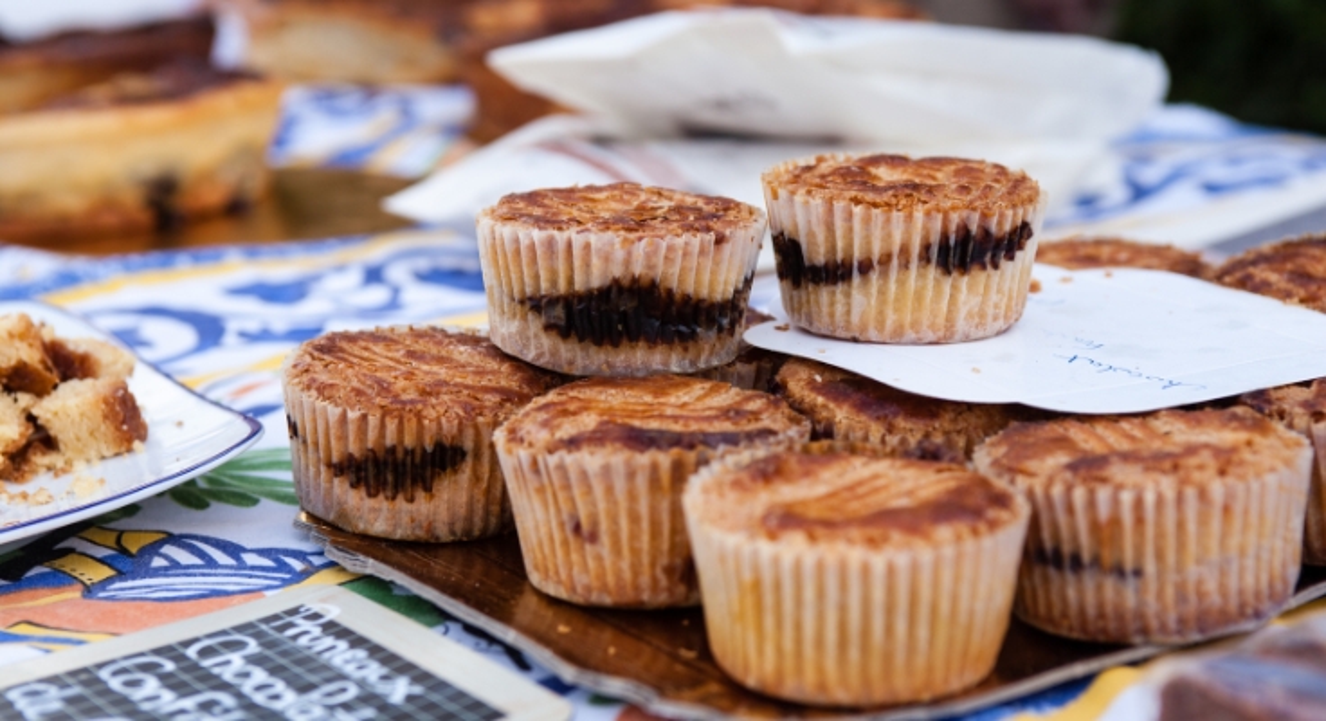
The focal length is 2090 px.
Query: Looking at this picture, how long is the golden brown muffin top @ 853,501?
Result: 74 millimetres or so.
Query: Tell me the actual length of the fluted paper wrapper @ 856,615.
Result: 65 millimetres end to end.
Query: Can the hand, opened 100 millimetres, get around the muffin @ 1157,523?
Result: Yes
